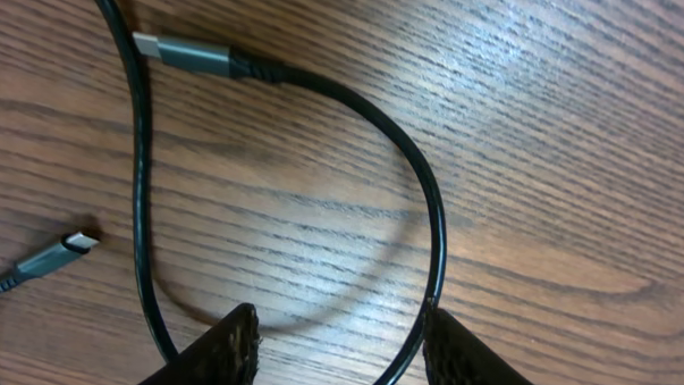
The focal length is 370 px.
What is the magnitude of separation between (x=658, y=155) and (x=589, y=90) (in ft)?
0.115

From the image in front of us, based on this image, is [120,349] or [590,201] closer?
[590,201]

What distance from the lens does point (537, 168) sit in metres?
0.125

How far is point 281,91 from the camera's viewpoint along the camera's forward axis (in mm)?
118

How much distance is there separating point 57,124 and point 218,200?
0.190ft

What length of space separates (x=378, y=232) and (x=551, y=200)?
2.45 inches

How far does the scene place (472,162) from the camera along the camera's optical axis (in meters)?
0.124

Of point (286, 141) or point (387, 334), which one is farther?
point (387, 334)

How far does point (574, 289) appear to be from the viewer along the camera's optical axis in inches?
5.53

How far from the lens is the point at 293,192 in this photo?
0.130 metres

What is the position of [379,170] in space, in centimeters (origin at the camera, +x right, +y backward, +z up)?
(1.3, -12.6, 0.7)

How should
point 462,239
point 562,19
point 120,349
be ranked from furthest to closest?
point 120,349
point 462,239
point 562,19

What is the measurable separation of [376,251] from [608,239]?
0.085 meters

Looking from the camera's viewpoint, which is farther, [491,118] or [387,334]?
[387,334]

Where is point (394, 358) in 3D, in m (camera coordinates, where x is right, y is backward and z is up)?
(0.022, -0.154, -0.069)

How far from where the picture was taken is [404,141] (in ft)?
0.396

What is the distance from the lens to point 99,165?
0.127 metres

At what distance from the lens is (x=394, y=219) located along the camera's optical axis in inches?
5.21

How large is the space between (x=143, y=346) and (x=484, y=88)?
0.543ft

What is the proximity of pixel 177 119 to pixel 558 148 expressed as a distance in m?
0.127

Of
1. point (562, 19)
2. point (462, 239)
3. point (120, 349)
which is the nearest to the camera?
point (562, 19)

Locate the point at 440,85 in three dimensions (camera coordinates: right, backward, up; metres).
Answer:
(0.031, -0.116, 0.034)

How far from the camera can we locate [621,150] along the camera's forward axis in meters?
0.122
